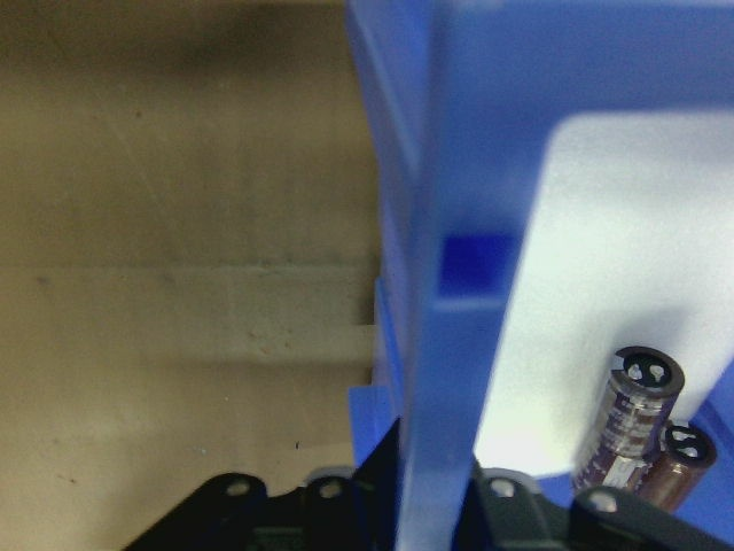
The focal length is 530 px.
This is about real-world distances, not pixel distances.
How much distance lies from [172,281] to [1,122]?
0.326 feet

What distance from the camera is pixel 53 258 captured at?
257 mm

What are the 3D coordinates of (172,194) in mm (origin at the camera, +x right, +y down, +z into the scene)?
(-93, -38, 249)

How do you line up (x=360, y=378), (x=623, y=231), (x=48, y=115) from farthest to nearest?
(x=360, y=378) > (x=48, y=115) > (x=623, y=231)

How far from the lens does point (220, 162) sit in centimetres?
24.4

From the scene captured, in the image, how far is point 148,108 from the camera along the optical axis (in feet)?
0.75

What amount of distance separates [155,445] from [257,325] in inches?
4.35

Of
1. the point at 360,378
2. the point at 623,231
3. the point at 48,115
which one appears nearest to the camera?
the point at 623,231

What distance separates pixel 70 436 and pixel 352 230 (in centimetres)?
21.1

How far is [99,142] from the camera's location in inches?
9.18

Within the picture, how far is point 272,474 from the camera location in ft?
1.16

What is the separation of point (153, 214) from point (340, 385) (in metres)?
0.14

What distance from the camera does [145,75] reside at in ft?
0.73

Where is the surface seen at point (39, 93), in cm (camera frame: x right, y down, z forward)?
(-13.9, -7.6, 22.1)

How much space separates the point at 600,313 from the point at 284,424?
202 millimetres

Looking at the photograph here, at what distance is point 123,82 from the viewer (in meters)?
0.22

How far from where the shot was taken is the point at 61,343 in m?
0.28

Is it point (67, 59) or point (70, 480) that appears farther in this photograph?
point (70, 480)

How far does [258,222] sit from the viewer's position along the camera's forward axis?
0.26 meters

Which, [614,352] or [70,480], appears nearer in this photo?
[614,352]

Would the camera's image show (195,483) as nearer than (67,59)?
No

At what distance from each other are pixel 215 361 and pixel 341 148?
0.460ft

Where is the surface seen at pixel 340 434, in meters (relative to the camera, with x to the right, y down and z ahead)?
(-0.021, 0.102, 0.341)
